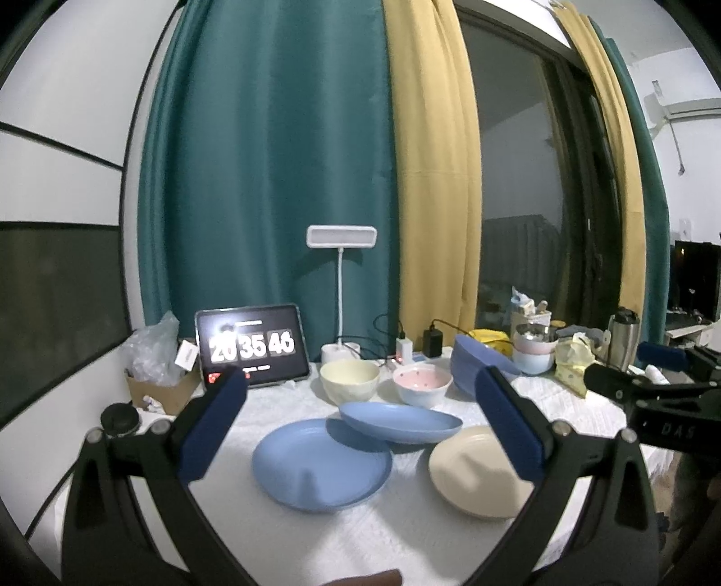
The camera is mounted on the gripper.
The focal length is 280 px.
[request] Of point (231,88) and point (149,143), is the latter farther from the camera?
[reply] no
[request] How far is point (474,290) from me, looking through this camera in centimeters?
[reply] approximately 72 centimeters
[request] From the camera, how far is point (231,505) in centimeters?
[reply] approximately 24 centimeters
